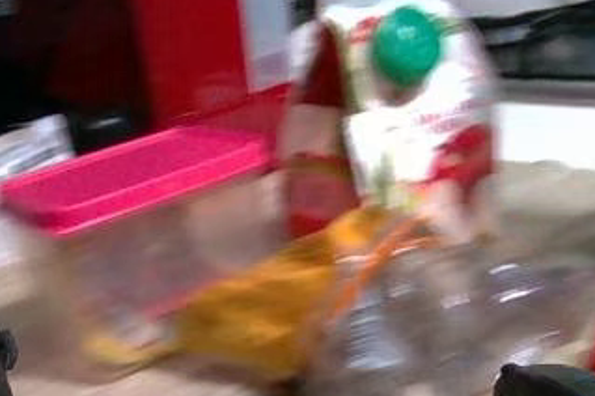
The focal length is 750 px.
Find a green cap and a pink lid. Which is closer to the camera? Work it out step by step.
Green cap: at (407, 43), depth ≈ 27.5 cm
Pink lid: at (129, 206), depth ≈ 24.1 cm
Compare the depths: 24.1 < 27.5
Closer: pink lid
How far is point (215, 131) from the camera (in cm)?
28.7
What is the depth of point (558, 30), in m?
0.614
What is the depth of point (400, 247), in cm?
21.1
